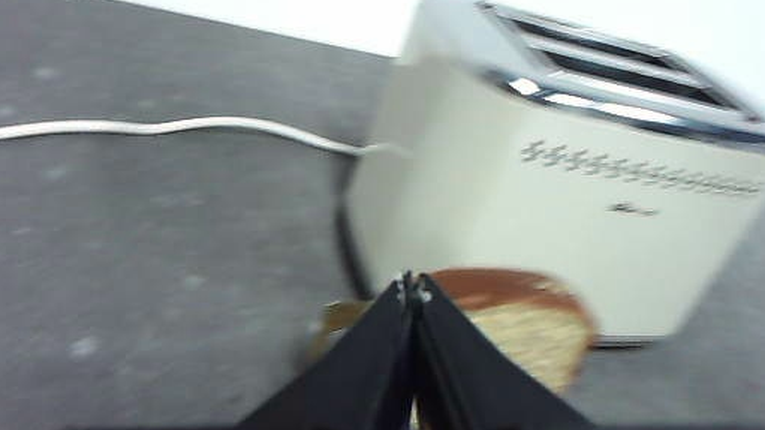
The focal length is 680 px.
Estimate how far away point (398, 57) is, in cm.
41.6
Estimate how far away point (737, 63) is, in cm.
91.6
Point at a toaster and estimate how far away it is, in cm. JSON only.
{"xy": [581, 189], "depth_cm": 36.9}
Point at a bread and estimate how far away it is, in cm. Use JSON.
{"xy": [521, 325], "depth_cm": 24.5}
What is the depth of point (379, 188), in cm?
41.9
